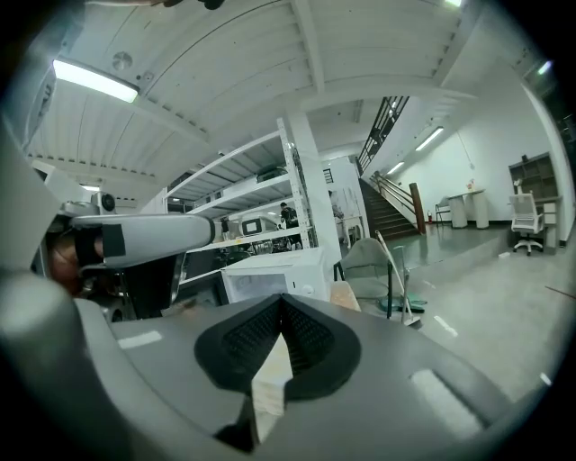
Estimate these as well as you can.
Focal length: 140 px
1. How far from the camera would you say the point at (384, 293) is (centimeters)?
Close to 79.9 cm.
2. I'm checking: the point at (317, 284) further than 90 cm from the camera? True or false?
False
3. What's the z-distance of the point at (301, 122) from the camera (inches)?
Close to 53.9 in.
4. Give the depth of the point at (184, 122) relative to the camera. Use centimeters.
The depth is 138.8 cm.
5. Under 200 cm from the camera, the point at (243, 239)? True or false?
True
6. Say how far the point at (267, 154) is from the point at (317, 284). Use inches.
Just about 53.6 in.
